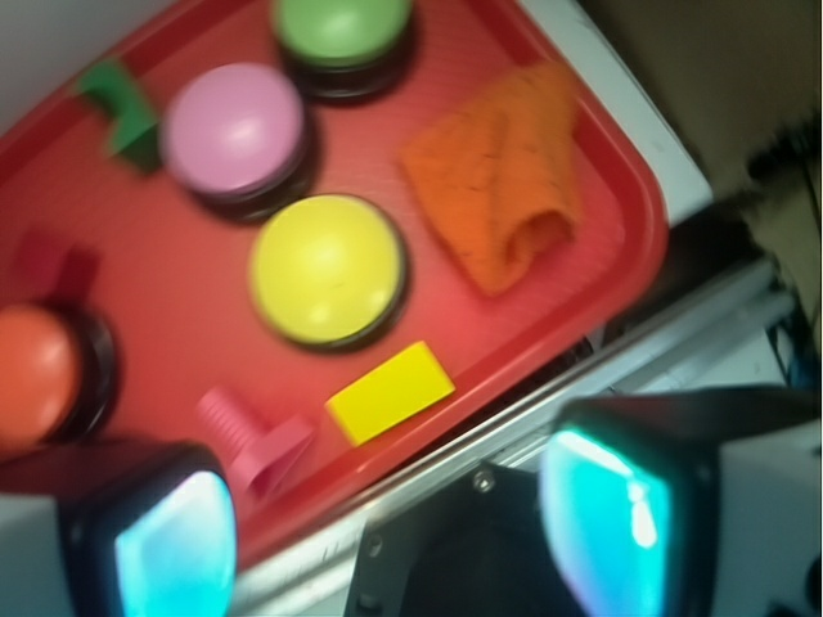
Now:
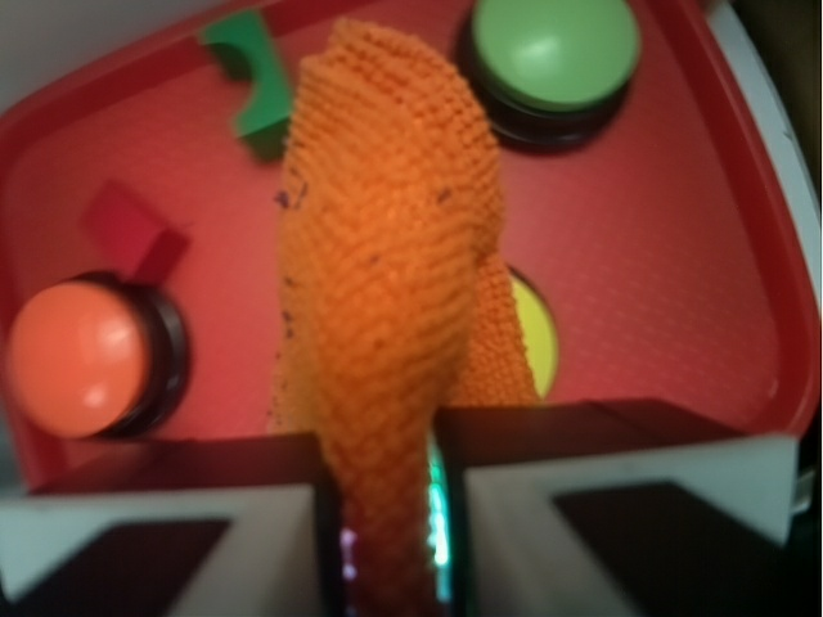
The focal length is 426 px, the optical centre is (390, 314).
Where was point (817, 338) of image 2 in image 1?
[641, 177]
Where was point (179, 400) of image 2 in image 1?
[119, 391]
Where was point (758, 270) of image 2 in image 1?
[572, 141]
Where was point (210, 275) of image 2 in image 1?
[120, 281]
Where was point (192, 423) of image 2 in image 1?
[134, 409]
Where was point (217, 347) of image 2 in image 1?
[140, 338]
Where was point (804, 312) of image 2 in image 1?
[620, 160]
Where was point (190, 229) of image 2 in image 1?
[100, 245]
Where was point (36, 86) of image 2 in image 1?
out of view
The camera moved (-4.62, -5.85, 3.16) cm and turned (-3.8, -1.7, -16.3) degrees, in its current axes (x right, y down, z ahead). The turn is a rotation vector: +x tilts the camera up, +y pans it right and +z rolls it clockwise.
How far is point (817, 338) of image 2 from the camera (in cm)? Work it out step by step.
Match in image 1: (641, 177)
Lens distortion: too large to triangulate
Depth by eye ≈ 18.4 cm
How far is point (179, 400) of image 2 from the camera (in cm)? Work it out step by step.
Match in image 1: (119, 391)
Lens distortion: too large to triangulate
Depth by eye ≈ 20.9 cm
